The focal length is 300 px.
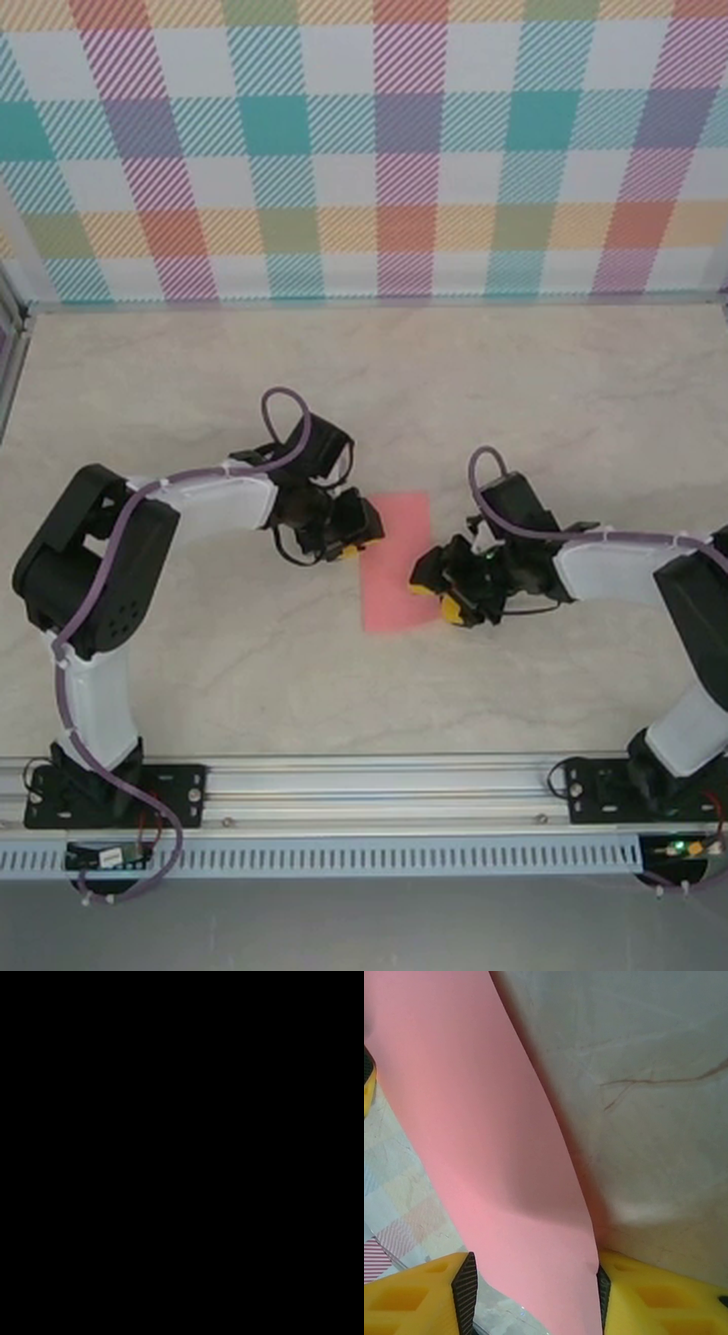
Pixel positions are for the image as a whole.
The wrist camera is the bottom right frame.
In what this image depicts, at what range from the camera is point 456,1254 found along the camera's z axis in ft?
0.275

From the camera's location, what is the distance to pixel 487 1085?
0.265 ft

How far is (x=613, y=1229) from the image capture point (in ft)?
0.267

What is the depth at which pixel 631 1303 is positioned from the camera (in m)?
0.061

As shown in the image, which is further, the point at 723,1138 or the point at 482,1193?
the point at 482,1193

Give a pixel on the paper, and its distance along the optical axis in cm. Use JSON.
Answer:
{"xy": [491, 1145], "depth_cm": 9.6}

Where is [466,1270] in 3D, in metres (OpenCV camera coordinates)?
(-0.022, 0.032, 0.080)

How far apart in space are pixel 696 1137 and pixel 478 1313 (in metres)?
0.296

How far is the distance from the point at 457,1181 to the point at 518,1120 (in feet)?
0.209

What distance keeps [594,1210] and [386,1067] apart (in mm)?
100

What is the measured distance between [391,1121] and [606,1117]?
127mm

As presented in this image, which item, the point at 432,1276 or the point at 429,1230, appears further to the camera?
the point at 429,1230

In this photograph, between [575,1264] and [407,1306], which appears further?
[575,1264]

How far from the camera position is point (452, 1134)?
0.110 metres

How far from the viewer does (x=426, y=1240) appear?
257 mm

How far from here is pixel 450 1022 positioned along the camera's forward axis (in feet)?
0.251

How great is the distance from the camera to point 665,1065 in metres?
0.050

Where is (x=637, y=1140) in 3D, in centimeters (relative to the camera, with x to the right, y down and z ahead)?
(1.8, -0.3, 6.1)
